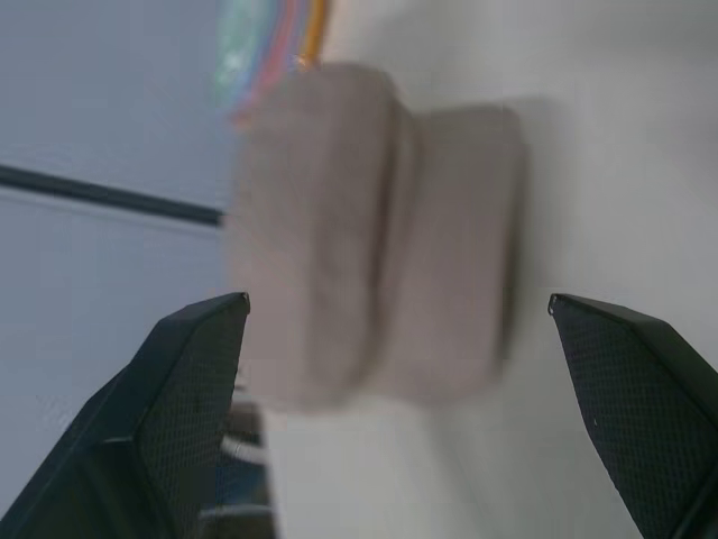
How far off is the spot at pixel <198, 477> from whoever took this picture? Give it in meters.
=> The spot at pixel <198, 477> is at a depth of 0.073 m.
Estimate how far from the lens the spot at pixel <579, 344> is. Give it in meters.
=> Looking through the camera, the spot at pixel <579, 344> is about 0.094 m away.
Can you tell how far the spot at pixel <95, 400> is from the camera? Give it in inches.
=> The spot at pixel <95, 400> lies at roughly 2.4 in from the camera.
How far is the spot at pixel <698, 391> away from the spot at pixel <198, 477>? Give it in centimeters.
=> The Euclidean distance from the spot at pixel <698, 391> to the spot at pixel <198, 477> measures 7.8 cm.
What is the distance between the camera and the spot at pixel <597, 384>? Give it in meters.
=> The depth of the spot at pixel <597, 384> is 0.086 m.
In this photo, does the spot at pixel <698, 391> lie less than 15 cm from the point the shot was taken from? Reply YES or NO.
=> YES
